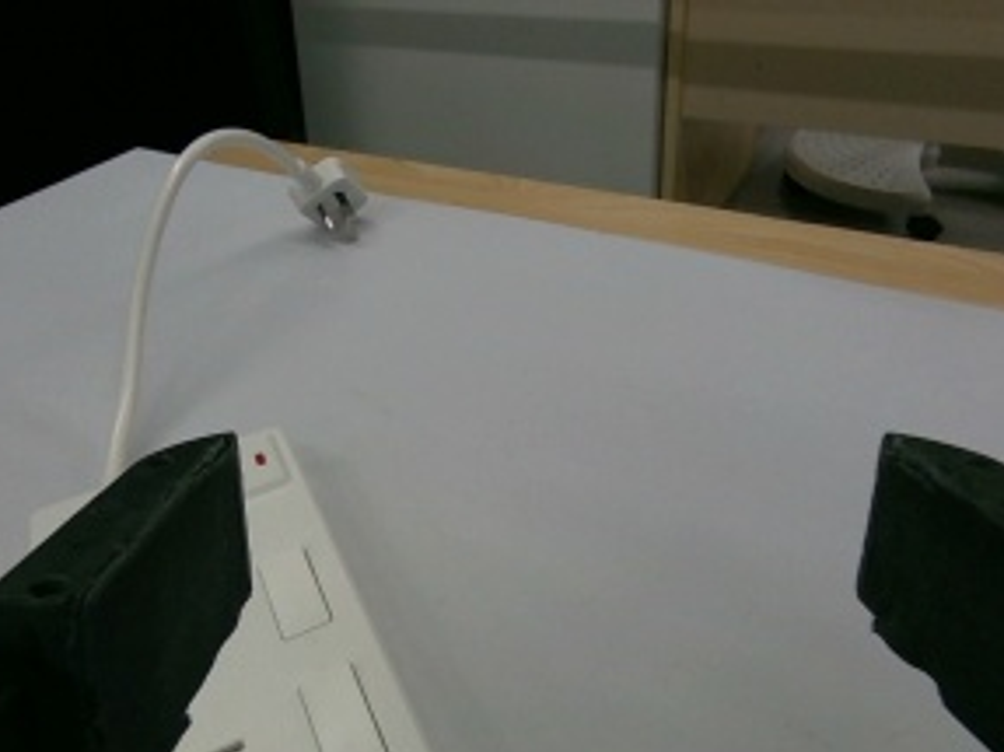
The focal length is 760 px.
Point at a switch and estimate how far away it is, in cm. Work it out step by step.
Pixel: (344, 725)
Edge pixels: (316, 736), (372, 714)
Size in the image = √((372 − 316)² + (736 − 714)²) = 60 px
Real size ≈ 1.3 cm
Distance from the camera = focal length × real size ÷ size in the image = 760 × 1.3 ÷ 60 = 16.5 cm
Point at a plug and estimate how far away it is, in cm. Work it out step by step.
Pixel: (330, 197)
Edge pixels: (306, 172), (356, 221)
Size in the image = √((356 − 306)² + (221 − 172)²) = 70 px
Real size ≈ 3.8 cm
Distance from the camera = focal length × real size ÷ size in the image = 760 × 3.8 ÷ 70 = 41.3 cm
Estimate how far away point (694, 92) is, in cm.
131.1
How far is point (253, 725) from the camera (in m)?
0.178
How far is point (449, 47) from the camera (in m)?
1.434
